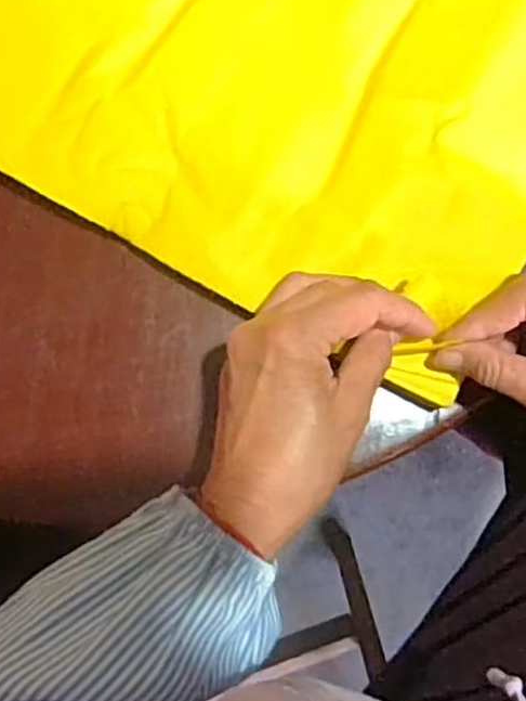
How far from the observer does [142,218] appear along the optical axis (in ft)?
1.301

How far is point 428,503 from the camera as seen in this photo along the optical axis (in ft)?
2.984

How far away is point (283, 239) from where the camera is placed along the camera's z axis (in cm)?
39.6

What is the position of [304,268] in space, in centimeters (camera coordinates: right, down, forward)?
(2.3, -4.5, 39.2)

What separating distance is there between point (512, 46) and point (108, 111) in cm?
22.8

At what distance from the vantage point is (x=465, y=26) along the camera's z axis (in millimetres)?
404

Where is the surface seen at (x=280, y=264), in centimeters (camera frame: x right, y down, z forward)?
(1.0, -4.7, 39.3)

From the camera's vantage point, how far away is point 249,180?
15.82 inches

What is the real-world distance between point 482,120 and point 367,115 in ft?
0.208

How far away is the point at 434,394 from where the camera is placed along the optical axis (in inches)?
15.11

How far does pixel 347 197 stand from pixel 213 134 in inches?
3.22

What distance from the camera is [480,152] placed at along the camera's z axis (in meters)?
0.395

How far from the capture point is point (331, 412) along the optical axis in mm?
324

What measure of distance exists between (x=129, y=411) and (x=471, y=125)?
0.245 metres

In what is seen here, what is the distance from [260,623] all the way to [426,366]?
152mm

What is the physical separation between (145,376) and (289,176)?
136mm

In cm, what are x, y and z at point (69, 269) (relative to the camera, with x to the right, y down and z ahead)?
(-10.6, -4.6, 41.1)

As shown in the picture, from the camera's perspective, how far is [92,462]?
0.404 m
